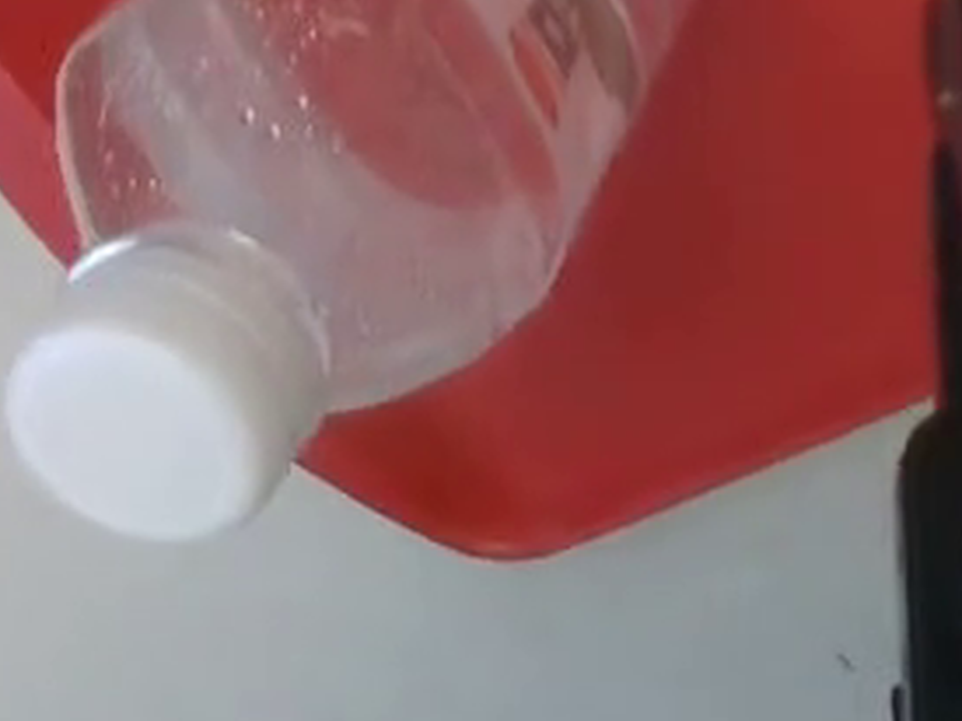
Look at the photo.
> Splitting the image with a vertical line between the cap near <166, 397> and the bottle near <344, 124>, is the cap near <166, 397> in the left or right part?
left
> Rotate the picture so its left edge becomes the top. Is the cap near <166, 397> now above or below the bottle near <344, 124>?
above
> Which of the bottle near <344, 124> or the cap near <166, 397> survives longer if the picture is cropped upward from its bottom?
the bottle
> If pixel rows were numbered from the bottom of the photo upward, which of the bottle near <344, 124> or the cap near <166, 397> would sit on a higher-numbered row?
the bottle
